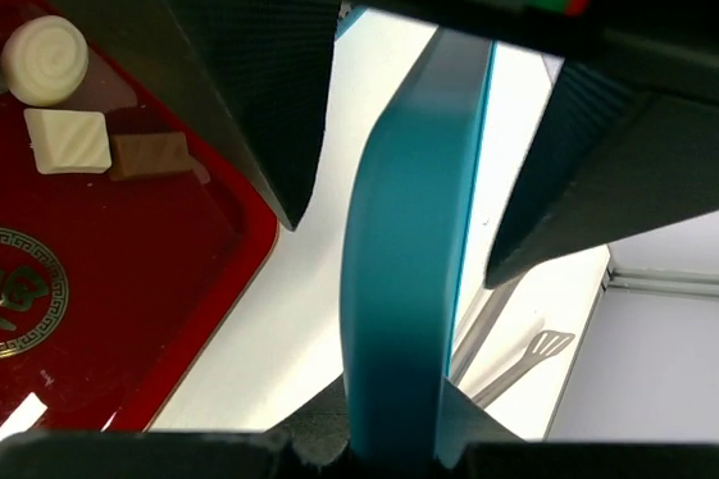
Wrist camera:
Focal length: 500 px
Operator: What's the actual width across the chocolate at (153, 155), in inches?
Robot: approximately 0.7 inches
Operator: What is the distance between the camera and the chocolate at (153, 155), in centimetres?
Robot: approximately 23.3 centimetres
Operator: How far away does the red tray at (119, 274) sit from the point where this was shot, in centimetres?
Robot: approximately 24.1 centimetres
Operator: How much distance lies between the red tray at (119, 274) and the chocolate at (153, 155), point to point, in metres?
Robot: approximately 0.060 metres
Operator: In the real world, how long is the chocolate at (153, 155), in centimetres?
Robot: approximately 3.4 centimetres
